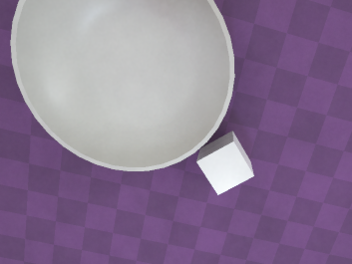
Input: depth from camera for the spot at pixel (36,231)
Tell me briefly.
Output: About 27.6 cm.
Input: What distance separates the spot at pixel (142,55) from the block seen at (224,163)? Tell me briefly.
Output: Somewhere around 9.7 cm.
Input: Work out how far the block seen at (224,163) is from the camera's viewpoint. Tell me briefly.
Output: About 19.8 cm from the camera.
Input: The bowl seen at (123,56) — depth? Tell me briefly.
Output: Depth: 21.9 cm.
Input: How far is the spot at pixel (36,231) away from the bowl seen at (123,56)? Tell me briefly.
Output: Just about 17.6 cm.
